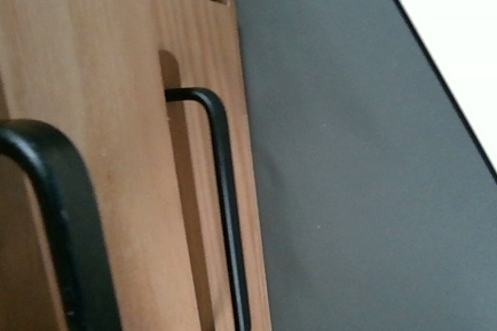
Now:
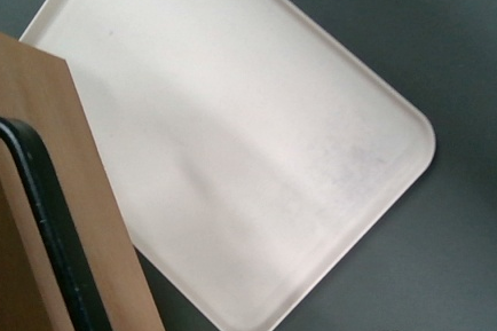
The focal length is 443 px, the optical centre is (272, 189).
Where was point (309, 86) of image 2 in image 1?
out of view
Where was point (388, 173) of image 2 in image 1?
out of view
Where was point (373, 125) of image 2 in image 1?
out of view
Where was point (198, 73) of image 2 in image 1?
out of view
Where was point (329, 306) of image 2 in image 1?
out of view
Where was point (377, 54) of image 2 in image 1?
out of view
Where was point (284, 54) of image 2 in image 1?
out of view
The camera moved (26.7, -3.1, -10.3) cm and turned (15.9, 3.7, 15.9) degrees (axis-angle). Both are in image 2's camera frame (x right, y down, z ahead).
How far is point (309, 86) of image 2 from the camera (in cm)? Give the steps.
In image 1: out of view, so can't triangulate
Depth ≈ 39.7 cm
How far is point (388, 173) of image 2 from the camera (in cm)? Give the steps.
In image 1: out of view, so can't triangulate
Depth ≈ 38.8 cm
